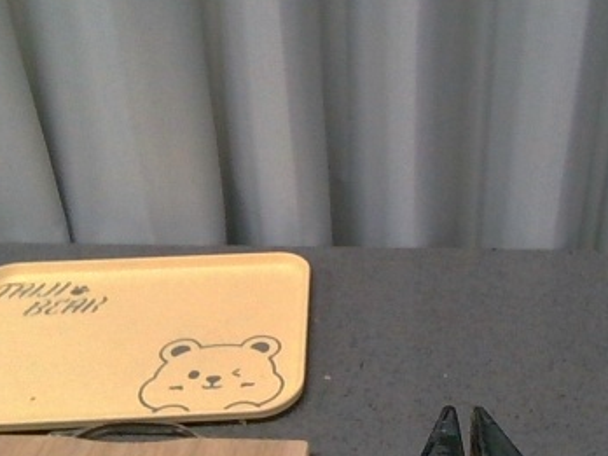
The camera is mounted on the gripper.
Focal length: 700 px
Query: Can you tell how far the point at (493, 131) is from the camera? [m]
Result: ~0.686 meters.
Query: am i right that the point at (521, 393) is further from camera than the point at (456, 276)
Reply YES or NO.
Result: NO.
Query: Tell me the distance from the viewpoint to the point at (407, 69). [m]
Result: ~0.641 meters.
Query: So which is further, the point at (427, 207) or the point at (584, 455)?
Result: The point at (427, 207).
Query: For the log: distance between the point at (407, 69) and the point at (493, 131)? [m]
Result: ~0.115 meters.
Query: Now find how far the point at (456, 276) is from the point at (427, 207). [m]
Result: ~0.087 meters.
Query: Estimate how far from the lens the point at (76, 215) is. [m]
Result: ~0.762 meters.
